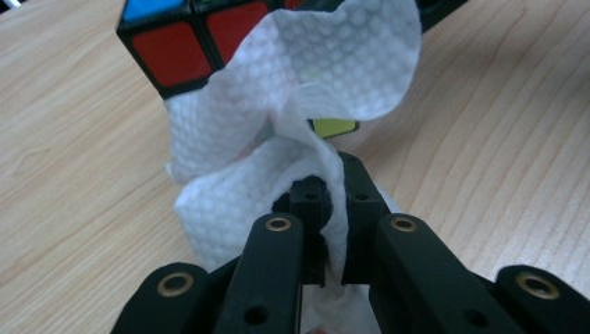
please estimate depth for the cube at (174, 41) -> 2.8 in
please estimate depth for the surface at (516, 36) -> 6.8 in
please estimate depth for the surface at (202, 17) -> 2.7 in
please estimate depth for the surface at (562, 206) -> 4.8 in
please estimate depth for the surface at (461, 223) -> 4.8 in
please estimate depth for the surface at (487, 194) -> 5.0 in
